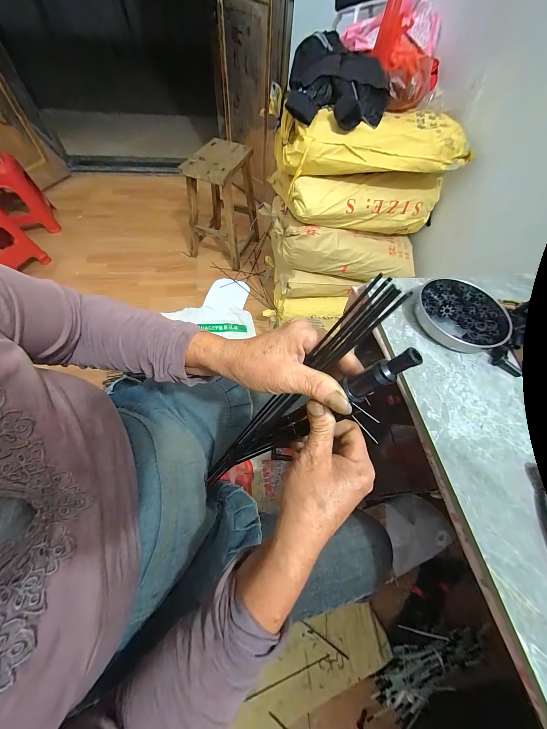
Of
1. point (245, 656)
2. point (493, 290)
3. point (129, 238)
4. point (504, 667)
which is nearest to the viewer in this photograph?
point (245, 656)

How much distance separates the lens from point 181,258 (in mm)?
1699

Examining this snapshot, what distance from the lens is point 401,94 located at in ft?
2.653

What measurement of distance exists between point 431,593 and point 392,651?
225 millimetres

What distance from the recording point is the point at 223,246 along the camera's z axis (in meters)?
1.734

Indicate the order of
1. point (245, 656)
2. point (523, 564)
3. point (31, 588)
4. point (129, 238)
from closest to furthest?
point (31, 588) < point (245, 656) < point (523, 564) < point (129, 238)

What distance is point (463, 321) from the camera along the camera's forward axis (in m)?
0.413

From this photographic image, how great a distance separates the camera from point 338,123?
0.800 meters

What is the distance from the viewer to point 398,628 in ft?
2.650

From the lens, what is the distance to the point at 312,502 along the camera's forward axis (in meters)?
0.192

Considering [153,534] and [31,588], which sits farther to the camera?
[153,534]

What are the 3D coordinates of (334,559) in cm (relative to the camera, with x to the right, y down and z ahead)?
(9.2, 29.5, 37.8)

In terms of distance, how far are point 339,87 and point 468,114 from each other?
685 millimetres

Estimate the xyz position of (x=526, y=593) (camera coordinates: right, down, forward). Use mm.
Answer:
(244, 222, 242)

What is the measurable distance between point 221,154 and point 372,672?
7.067 ft

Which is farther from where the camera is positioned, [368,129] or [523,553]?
[368,129]

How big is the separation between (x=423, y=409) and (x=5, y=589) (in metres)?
0.400

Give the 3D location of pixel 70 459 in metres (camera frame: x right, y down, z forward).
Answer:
(-0.155, 0.072, 0.190)

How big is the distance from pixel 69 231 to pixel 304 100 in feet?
6.518

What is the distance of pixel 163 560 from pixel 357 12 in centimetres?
222.4

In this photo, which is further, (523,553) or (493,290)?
(493,290)

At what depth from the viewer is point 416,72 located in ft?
2.635

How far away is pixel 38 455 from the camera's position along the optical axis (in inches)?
6.79
